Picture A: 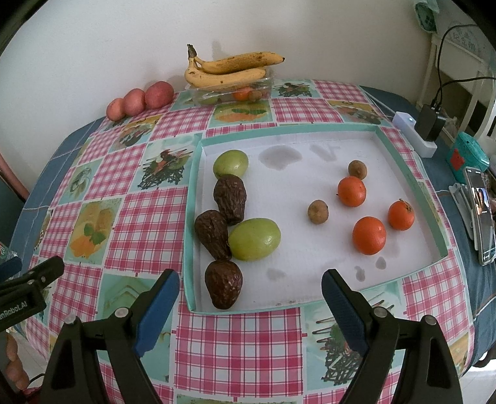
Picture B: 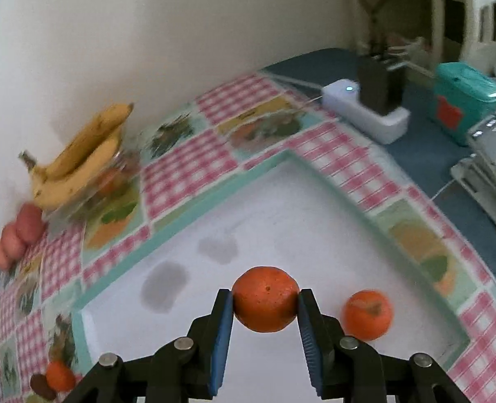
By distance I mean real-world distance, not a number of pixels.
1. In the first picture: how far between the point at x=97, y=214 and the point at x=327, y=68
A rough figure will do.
About 0.63 m.
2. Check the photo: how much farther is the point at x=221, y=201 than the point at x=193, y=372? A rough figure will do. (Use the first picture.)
0.08 m, approximately.
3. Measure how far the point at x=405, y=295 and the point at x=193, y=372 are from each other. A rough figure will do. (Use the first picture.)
Best guess: 0.24 m.
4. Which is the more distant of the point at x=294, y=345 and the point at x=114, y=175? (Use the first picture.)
That would be the point at x=114, y=175.
